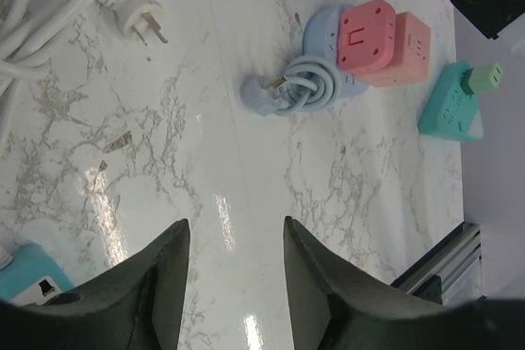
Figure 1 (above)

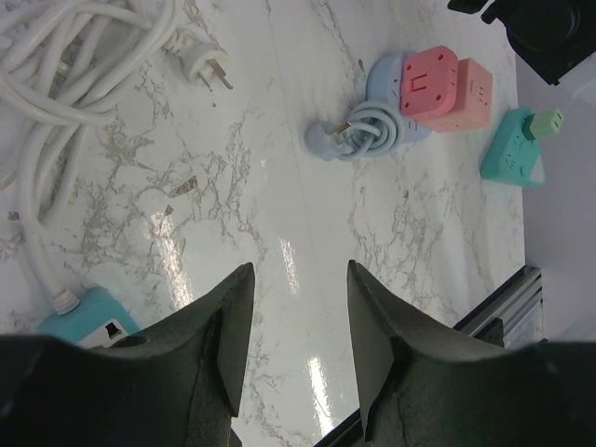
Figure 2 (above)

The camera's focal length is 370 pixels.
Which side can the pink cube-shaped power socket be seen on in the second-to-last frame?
right
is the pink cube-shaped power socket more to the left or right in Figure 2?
right
